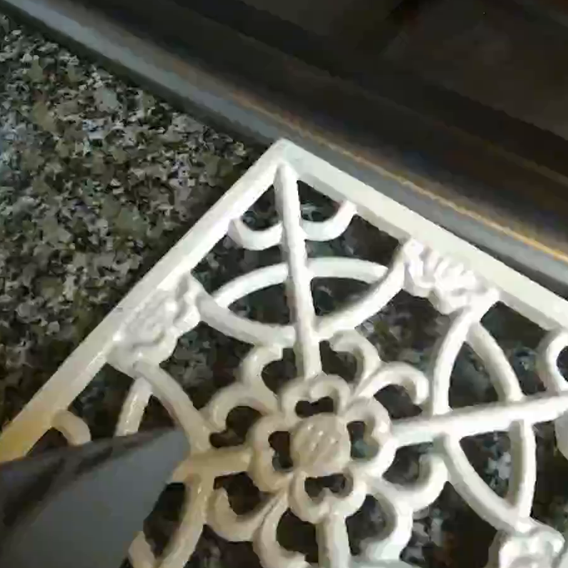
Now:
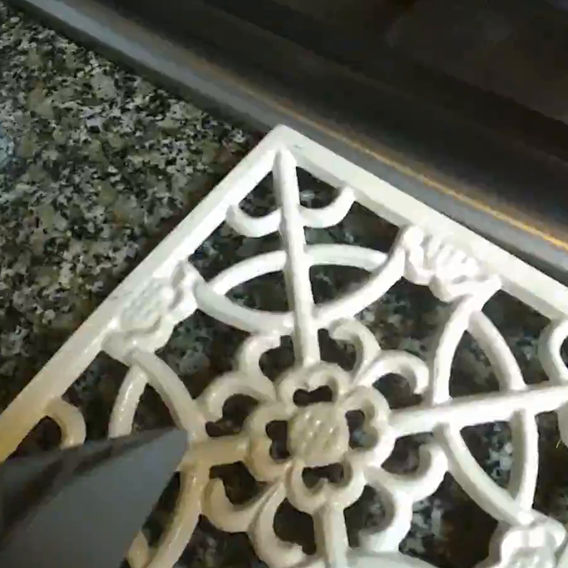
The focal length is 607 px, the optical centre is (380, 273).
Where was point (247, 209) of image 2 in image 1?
[248, 222]
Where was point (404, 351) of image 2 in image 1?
[404, 362]
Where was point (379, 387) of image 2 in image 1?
[380, 398]
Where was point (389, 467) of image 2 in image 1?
[390, 477]
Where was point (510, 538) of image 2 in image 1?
[508, 546]
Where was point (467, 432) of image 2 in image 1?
[466, 442]
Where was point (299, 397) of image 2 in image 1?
[301, 408]
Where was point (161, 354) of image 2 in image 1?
[165, 366]
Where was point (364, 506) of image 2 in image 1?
[365, 515]
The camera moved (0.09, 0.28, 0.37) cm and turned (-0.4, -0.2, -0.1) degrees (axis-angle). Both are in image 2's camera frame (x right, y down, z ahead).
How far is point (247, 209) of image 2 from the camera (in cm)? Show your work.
In image 1: (248, 222)
Lens distortion: small
Without the rotation = (248, 222) rotated by (0.4, 0.2, 0.1) degrees = (250, 218)
Disparity in y = 218 - 209 = 9 px, too small to triangulate
Depth ~ 22.4 cm
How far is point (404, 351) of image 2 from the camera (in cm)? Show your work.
In image 1: (404, 362)
Lens distortion: small
Without the rotation = (404, 362) rotated by (0.4, 0.2, 0.1) degrees = (406, 358)
Disparity in y = 358 - 351 = 7 px, too small to triangulate
Depth ~ 19.3 cm
